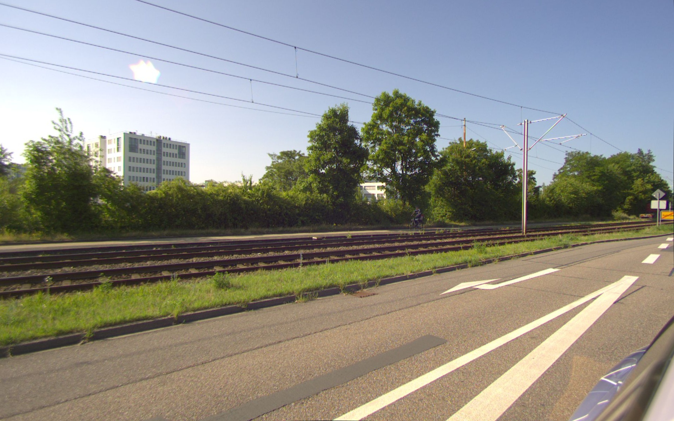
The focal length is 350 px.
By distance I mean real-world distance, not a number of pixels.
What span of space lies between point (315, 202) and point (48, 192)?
51.2ft

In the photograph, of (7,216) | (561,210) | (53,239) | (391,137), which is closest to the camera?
(53,239)

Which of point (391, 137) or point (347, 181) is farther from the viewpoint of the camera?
point (391, 137)

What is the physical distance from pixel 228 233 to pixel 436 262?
14381 mm

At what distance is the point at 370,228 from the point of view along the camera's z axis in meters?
27.1

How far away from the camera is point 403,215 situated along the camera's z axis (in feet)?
103

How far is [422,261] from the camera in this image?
9618 mm

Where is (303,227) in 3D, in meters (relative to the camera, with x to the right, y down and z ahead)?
(-1.97, 1.36, 23.94)

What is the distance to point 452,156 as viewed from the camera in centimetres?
3538

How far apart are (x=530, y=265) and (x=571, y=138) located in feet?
50.3

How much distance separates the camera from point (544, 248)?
1319 cm

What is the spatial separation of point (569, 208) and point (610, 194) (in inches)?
527

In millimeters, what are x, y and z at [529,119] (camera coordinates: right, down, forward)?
(12889, -5486, 22853)

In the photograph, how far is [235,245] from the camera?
13840 mm

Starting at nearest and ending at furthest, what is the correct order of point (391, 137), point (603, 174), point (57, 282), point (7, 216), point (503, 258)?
point (57, 282)
point (503, 258)
point (7, 216)
point (391, 137)
point (603, 174)

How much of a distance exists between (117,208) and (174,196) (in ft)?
9.28

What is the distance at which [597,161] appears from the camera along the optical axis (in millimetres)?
60615

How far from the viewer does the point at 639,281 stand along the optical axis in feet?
24.0

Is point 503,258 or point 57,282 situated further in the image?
point 503,258

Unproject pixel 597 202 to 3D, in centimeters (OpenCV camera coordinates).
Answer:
(4447, -62, 5848)

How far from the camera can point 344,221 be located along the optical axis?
1071 inches

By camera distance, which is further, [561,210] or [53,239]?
[561,210]

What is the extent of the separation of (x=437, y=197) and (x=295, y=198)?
19948mm
